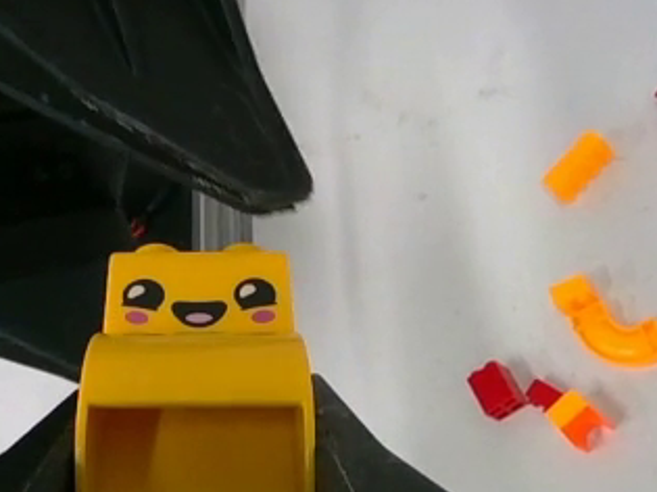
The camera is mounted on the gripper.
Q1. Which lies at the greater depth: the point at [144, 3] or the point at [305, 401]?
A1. From the camera's viewpoint, the farther of the point at [144, 3] and the point at [305, 401] is the point at [144, 3].

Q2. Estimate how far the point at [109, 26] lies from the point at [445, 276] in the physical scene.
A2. The Euclidean distance from the point at [445, 276] to the point at [109, 26] measures 292 mm.

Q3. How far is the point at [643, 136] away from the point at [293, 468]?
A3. A string stretched from the point at [643, 136] to the point at [293, 468] would measure 326 mm.

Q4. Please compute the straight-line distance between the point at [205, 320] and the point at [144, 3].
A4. distance from the point at [205, 320] to the point at [144, 3] is roughly 71 mm

